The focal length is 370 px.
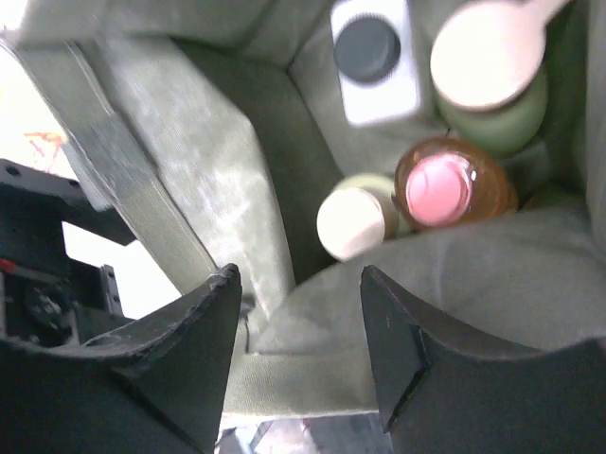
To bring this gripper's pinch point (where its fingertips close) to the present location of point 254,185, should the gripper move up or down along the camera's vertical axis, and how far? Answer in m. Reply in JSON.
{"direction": "up", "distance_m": 0.045}

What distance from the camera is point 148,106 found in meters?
0.21

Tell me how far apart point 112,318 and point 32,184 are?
88mm

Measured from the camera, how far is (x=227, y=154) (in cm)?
23.2

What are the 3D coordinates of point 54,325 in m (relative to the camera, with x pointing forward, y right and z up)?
(0.192, -0.132, -0.051)

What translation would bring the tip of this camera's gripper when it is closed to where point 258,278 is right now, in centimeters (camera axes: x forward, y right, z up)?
(7.2, -2.6, -1.2)

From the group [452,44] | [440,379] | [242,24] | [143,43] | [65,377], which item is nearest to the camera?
[65,377]

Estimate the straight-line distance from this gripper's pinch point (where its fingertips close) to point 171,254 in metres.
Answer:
0.09

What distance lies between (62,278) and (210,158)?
109mm

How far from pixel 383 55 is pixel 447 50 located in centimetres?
3.3

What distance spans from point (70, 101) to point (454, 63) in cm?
19.5

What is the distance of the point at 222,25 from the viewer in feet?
0.90

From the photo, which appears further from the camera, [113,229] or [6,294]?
[113,229]

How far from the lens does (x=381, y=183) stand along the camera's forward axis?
0.26m

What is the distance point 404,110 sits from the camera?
20.9 cm

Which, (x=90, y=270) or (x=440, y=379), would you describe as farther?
(x=90, y=270)

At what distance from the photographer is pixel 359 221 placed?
0.772 ft

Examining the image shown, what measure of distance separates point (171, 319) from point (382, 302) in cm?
6.0

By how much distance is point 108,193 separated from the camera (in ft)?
0.64

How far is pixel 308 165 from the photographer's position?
0.34m

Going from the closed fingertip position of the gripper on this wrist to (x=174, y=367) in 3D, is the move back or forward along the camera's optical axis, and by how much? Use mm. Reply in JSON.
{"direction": "back", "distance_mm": 75}

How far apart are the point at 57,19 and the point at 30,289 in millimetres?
140

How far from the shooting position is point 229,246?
0.741 ft

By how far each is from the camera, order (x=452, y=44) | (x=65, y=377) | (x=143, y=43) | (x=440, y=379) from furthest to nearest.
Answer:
1. (x=143, y=43)
2. (x=452, y=44)
3. (x=440, y=379)
4. (x=65, y=377)

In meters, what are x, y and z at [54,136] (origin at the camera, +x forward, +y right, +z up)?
(0.540, -0.371, 0.138)

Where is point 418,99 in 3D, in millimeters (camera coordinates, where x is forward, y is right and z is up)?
(206, 64, 73)

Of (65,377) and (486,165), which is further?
(486,165)
